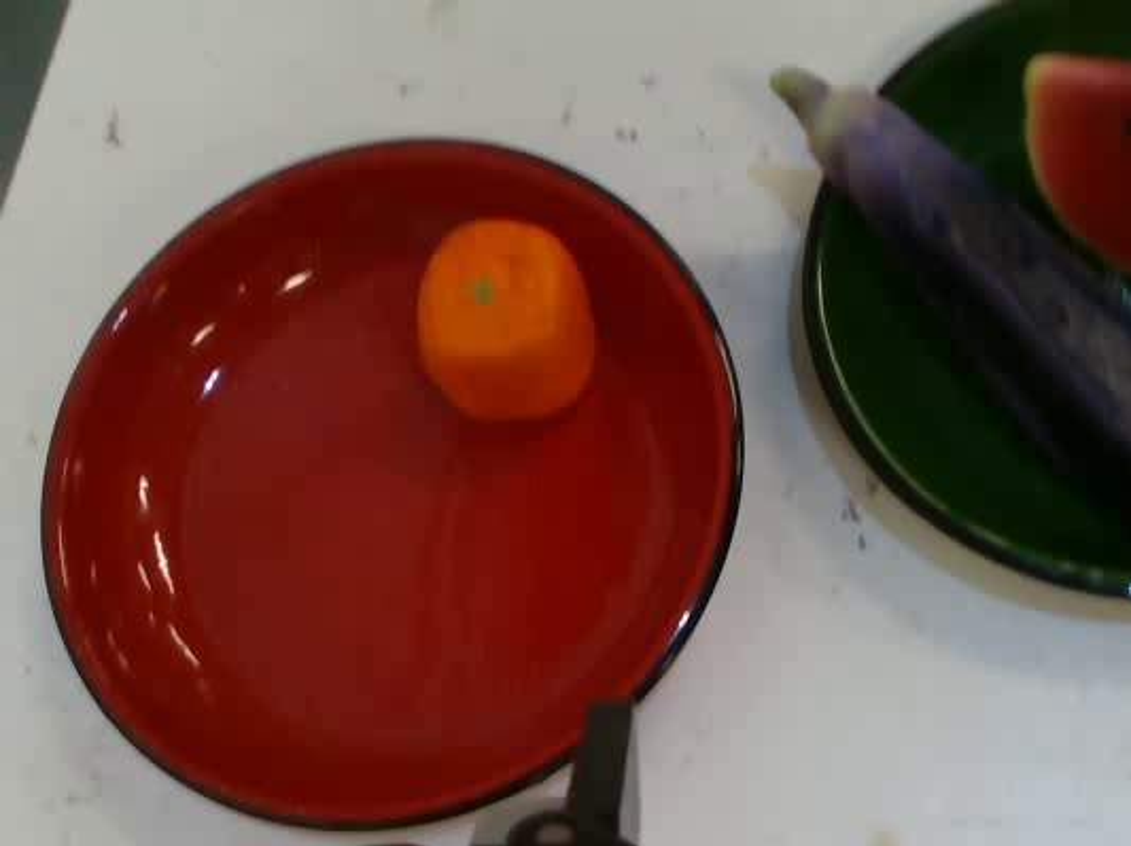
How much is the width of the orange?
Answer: 6.1 cm
